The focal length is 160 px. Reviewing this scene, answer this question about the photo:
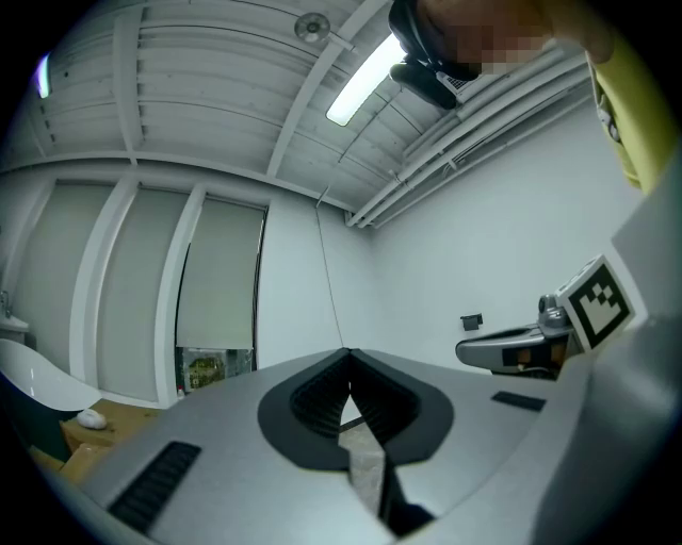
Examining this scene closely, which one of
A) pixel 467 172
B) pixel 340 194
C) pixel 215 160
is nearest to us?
pixel 215 160

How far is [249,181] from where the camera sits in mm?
1571

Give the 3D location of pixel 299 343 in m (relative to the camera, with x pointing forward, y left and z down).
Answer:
(1.376, 0.398, 0.657)

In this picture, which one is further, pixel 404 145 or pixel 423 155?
pixel 404 145

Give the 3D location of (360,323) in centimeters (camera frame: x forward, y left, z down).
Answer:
(181.4, -19.8, 59.9)

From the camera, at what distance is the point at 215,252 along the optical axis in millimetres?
1329

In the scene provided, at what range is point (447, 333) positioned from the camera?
1380 mm

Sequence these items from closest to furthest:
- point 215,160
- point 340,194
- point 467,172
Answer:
point 215,160
point 467,172
point 340,194

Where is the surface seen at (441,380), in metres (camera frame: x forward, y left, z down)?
(0.062, -0.047, 0.053)

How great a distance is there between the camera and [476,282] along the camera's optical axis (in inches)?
48.47

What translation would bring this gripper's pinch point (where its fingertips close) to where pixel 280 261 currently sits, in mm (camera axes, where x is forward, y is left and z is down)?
(1431, 632, -156)

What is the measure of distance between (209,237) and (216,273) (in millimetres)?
385

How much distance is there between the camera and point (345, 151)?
4.873 ft

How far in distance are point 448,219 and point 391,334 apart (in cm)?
150.1

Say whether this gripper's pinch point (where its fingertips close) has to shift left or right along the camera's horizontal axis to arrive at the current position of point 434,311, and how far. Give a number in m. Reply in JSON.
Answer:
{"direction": "right", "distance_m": 0.934}

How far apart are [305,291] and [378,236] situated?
1367mm

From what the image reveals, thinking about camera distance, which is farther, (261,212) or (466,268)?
(261,212)

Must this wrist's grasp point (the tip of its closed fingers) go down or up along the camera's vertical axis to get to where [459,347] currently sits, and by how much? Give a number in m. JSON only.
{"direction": "down", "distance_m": 0.042}

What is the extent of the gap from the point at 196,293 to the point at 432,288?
228.6 centimetres

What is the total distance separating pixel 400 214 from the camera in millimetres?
2054

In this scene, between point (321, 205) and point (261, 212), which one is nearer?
point (261, 212)

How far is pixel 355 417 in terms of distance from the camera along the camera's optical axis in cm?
136.2

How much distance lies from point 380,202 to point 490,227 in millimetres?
1376

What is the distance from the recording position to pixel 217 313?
1.20 metres

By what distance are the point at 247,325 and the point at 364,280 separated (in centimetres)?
143.2

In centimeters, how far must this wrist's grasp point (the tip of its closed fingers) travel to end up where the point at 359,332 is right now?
178.4

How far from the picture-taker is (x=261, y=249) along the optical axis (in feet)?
4.91
